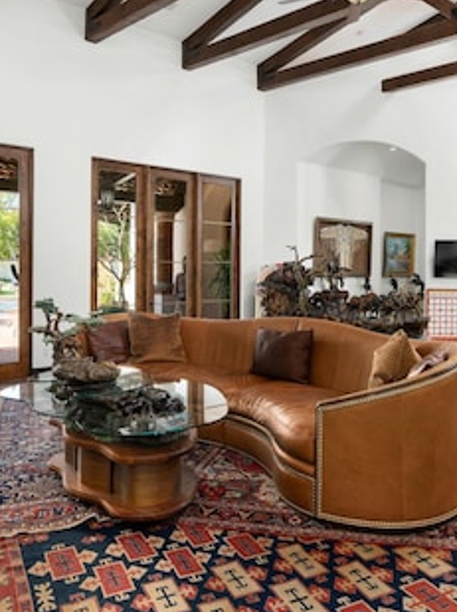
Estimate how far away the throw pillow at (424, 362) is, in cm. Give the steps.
Endpoints: (408, 373), (447, 354)
Real size ≈ 24.9 cm
Size in the image = sqrt((447 - 408)^2 + (373 - 354)^2) = 43 px
Focal length ≈ 580 px
Depth = focal length * real size / size in the image = 580 * 24.9 / 43 = 335.9 cm
